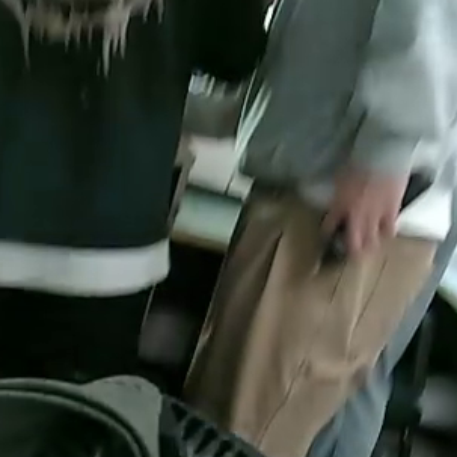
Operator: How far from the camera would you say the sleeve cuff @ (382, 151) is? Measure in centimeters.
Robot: 81.3 centimeters, roughly.
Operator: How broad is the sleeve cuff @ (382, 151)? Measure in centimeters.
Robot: Somewhere near 4.8 centimeters.
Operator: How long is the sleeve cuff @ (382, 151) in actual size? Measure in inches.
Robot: 2.9 inches end to end.
